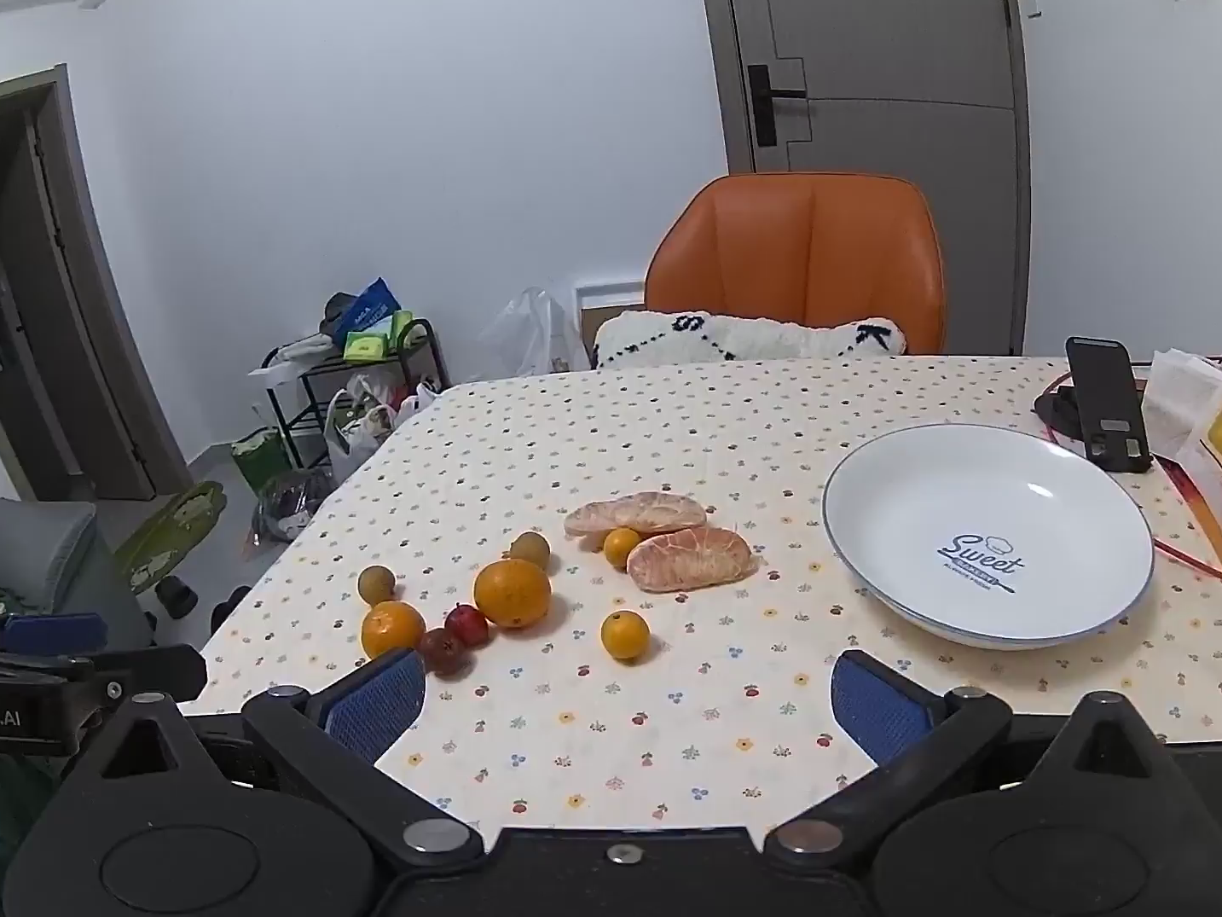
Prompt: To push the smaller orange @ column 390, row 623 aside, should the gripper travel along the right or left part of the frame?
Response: Left

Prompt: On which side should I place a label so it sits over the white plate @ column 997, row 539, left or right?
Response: Right

